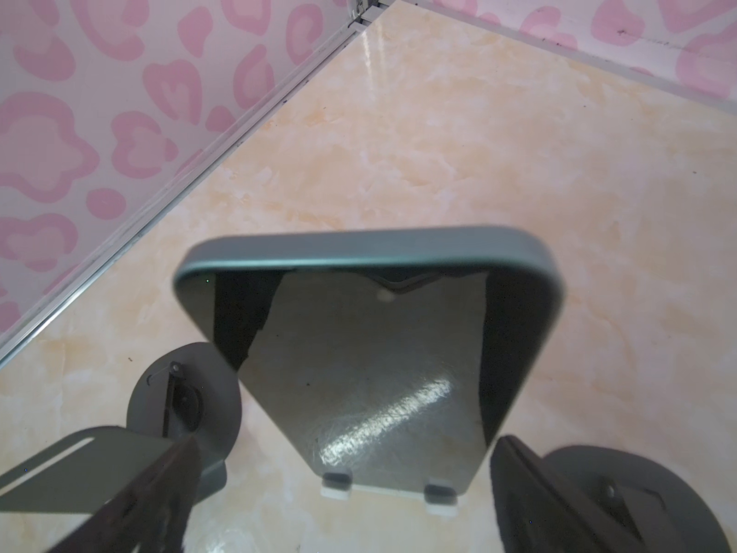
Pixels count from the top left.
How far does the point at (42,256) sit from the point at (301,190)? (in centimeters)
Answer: 27.6 centimeters.
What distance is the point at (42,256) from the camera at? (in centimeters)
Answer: 28.3 centimeters.
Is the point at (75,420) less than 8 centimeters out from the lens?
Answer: No.
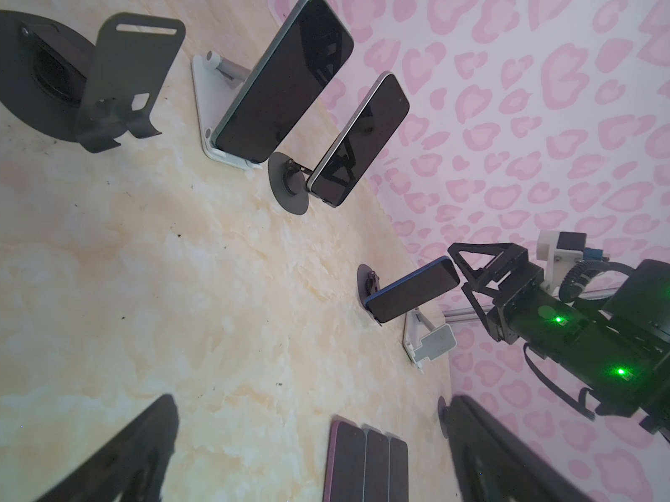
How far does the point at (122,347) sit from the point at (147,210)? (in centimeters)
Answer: 9.7 centimeters.
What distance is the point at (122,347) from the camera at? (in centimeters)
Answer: 17.7 centimeters.
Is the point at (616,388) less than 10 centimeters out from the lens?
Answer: No.
